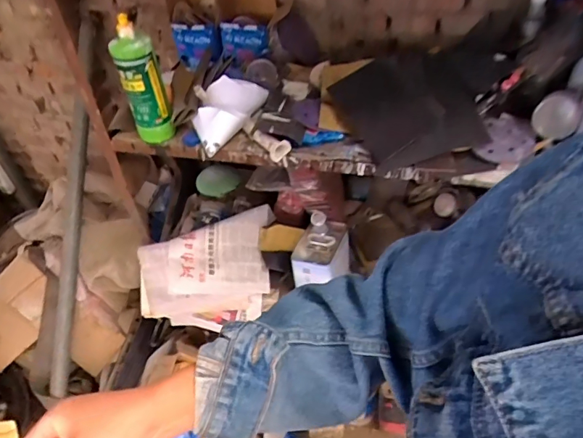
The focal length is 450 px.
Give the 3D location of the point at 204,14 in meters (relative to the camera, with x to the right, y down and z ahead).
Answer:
(-0.247, -0.577, 1.266)

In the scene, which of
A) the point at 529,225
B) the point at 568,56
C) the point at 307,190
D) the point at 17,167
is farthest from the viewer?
the point at 17,167

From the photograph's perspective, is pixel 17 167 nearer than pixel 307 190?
No

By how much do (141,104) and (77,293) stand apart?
2.240ft

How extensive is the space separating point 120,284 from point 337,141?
856mm

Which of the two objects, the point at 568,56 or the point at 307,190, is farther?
the point at 307,190

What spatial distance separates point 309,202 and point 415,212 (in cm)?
35.3

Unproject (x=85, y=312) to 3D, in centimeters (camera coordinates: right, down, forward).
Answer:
(-61.8, 28.1, 134.0)

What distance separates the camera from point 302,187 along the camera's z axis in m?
1.284

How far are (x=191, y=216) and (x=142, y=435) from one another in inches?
44.51

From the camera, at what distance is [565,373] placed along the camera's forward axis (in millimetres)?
208

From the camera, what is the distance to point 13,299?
1302mm

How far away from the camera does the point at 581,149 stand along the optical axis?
26.3cm

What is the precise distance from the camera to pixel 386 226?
1.421m

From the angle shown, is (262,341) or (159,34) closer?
(262,341)

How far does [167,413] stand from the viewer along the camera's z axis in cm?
36.4

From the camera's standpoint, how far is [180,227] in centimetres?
142.7

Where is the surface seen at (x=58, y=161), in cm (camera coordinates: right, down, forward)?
(-86.9, -21.5, 166.8)

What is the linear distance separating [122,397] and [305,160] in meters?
0.650

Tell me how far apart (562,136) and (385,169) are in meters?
0.338

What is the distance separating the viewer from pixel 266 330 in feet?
1.287

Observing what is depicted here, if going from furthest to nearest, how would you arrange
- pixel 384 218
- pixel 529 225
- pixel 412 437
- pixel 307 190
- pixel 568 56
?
pixel 384 218
pixel 307 190
pixel 568 56
pixel 412 437
pixel 529 225

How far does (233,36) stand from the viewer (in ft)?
4.014
